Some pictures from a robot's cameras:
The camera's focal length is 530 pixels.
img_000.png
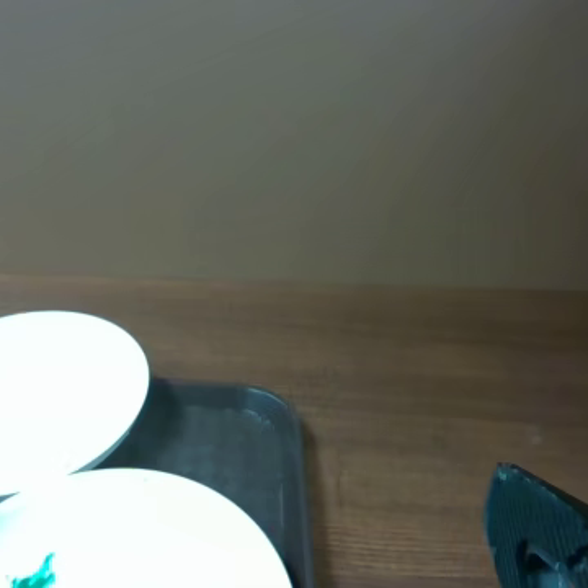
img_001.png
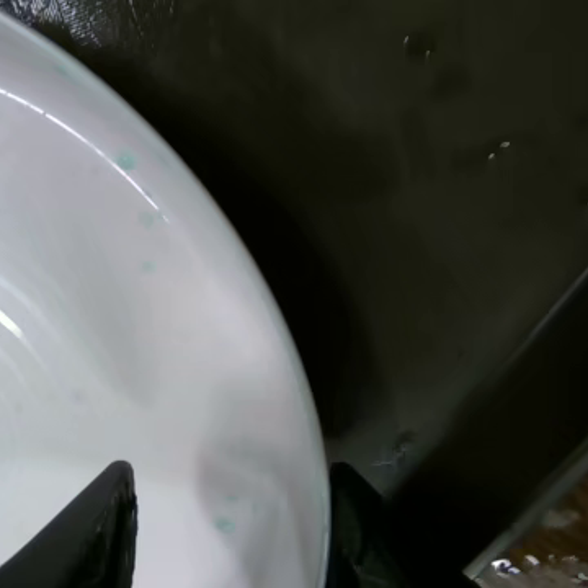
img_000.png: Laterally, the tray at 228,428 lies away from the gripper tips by 0.4 cm left.
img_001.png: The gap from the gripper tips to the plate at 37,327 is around 4.7 cm.
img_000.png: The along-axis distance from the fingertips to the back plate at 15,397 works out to 26.3 cm.
